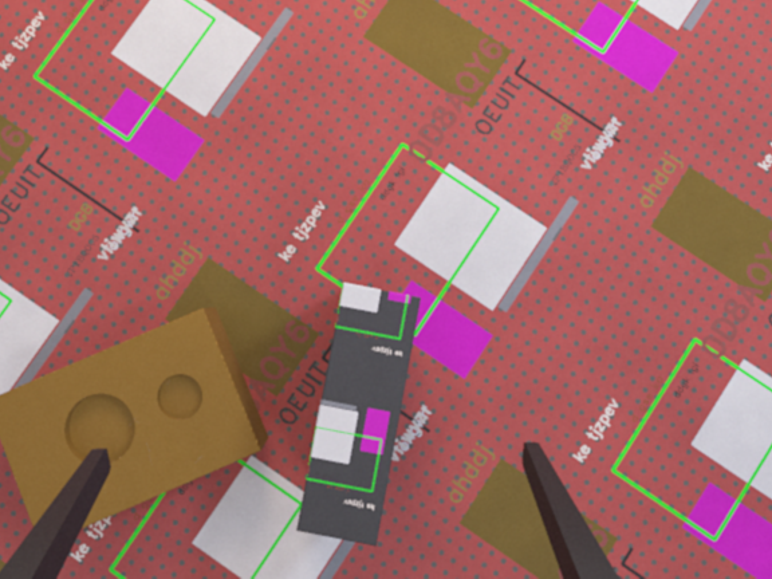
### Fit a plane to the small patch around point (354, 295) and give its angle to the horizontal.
~0 degrees

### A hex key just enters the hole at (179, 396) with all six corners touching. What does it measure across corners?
~0.03m

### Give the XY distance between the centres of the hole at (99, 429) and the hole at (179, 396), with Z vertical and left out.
~0.05m

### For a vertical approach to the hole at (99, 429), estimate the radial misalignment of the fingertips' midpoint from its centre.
~0.14m

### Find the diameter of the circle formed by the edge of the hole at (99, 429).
~0.04m

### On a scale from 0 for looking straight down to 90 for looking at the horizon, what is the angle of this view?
~4 degrees

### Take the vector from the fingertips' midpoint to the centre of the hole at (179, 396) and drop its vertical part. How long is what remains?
~0.09m

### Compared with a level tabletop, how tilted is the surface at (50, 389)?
~0 degrees

